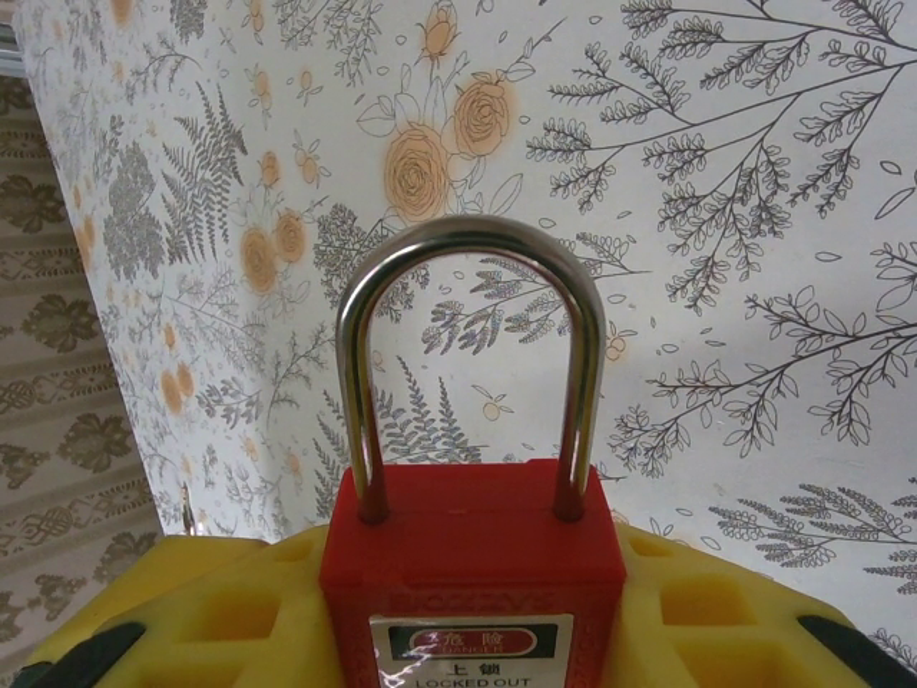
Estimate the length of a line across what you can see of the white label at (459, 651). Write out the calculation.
Real size ≈ 2.6 cm
Edges: (376, 651), (569, 651)
Size in the image = 569 − 376 = 193 px
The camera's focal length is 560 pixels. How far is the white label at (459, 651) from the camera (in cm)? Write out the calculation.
Depth = focal length × real size ÷ size in the image = 560 × 2.6 ÷ 193 = 7.5 cm
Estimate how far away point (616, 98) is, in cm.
17.3
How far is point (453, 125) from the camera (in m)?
0.22
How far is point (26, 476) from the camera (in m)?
0.58
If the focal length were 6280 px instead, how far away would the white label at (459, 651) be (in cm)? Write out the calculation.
Depth = focal length × real size ÷ size in the image = 6280 × 2.6 ÷ 193 = 84.6 cm
